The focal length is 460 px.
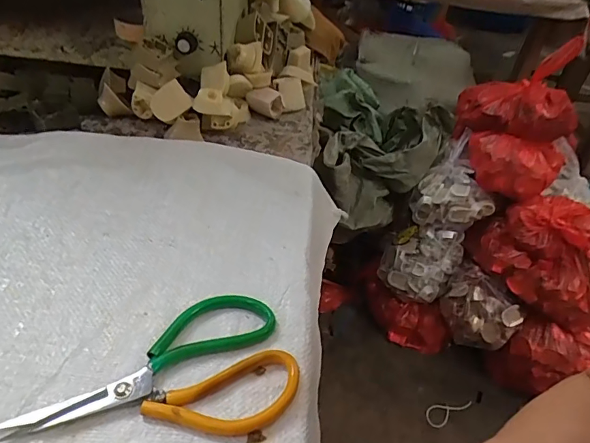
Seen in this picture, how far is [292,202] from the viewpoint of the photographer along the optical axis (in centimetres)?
49.6

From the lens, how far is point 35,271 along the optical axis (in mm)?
399

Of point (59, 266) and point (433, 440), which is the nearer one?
point (59, 266)

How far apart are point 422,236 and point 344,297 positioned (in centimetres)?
27.9

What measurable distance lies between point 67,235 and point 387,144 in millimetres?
874

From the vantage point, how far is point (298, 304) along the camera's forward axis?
394 millimetres

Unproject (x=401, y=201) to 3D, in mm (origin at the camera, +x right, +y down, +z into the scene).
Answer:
(285, -54, 1220)

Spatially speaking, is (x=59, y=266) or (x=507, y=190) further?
(x=507, y=190)

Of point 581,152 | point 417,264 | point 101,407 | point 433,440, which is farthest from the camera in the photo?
point 581,152

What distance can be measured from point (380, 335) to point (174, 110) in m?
0.91

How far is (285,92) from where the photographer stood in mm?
623

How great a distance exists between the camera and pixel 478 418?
1.11m

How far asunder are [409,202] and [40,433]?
105.9 cm

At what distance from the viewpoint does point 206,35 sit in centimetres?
57.1

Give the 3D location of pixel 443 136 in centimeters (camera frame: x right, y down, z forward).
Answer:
(39.9, -22.7, 122.4)

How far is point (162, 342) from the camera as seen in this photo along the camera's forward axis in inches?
13.37

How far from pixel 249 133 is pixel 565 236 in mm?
847

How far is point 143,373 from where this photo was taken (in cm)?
32.6

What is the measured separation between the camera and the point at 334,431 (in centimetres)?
102.5

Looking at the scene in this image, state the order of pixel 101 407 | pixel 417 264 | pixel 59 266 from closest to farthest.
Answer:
pixel 101 407
pixel 59 266
pixel 417 264

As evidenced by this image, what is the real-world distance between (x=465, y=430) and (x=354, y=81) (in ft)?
3.03

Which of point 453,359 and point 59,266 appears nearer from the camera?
point 59,266

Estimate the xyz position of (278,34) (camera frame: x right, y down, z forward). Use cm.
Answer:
(-2.5, -28.3, 69.3)
